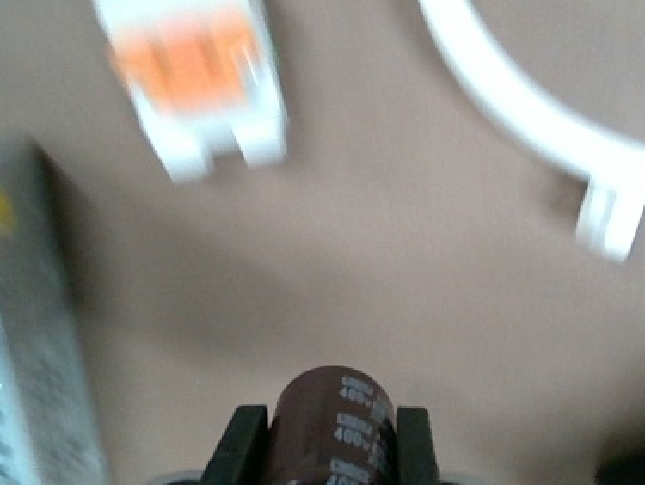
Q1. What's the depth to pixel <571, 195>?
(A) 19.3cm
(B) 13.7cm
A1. (A) 19.3cm

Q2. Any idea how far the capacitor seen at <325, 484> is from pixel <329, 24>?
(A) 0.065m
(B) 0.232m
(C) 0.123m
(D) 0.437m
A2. (C) 0.123m

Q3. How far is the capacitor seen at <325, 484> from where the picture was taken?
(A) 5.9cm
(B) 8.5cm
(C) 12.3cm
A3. (C) 12.3cm

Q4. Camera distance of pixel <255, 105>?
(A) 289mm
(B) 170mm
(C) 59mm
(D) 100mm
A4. (B) 170mm

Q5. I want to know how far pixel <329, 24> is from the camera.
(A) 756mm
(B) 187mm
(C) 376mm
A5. (B) 187mm

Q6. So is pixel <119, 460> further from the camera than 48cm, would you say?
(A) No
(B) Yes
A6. (A) No

